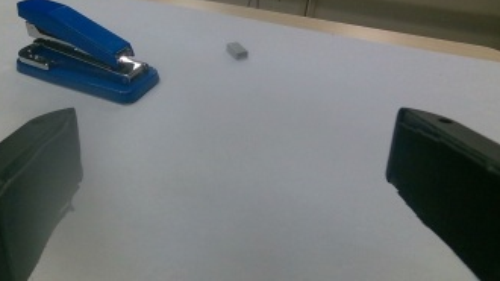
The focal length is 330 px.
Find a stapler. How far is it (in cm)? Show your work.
Pixel: (79, 56)
Edges: (73, 89), (93, 24)
Size in pixels = sqrt((93 - 73)**2 + (89 - 24)**2) = 68 px
Physical size ~ 5.7 cm
Depth = focal length * physical size / size in pixels = 330 * 5.7 / 68 = 27.7 cm
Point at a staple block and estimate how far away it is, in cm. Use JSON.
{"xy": [237, 50], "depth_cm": 33.1}
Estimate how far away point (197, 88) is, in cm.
28.6
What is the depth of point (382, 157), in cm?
21.9
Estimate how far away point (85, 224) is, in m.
0.176
